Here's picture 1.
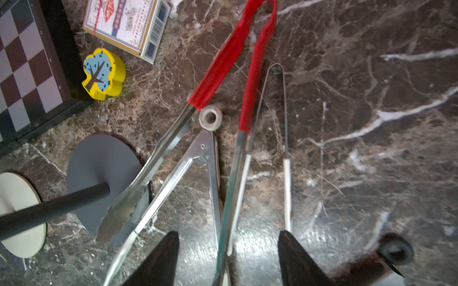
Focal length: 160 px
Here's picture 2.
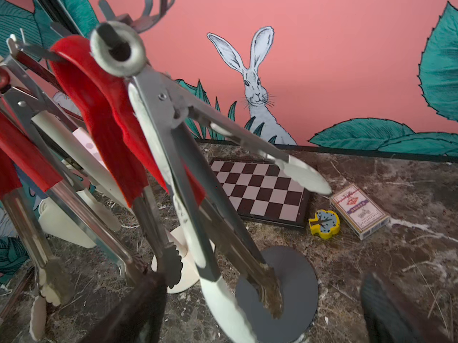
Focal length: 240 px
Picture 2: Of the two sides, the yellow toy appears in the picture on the right.
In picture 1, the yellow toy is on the left.
